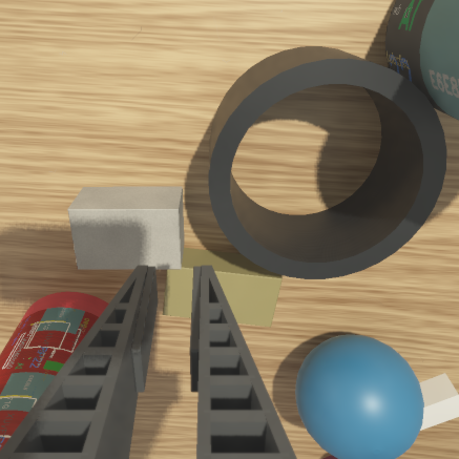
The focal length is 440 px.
What planar nudge makes the fingers point straight at the ball? Round it.
Answer: right 0.09 m, then down 0.10 m
distance from camera to the roll of tape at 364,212? Round it.
Answer: 0.21 m
How far must the fingertips go to be at the block at 440,401? Round it.
Answer: 0.22 m
Looking at the image, is the block at 236,282 situated on the gripper's left or right?
Answer: right
Tell me how much farther the gripper must advance to line up with the ball. Round it.
Answer: 0.04 m
Relative to the gripper, how far over to the left or right is the roll of tape? Round it.
Answer: right 0.09 m
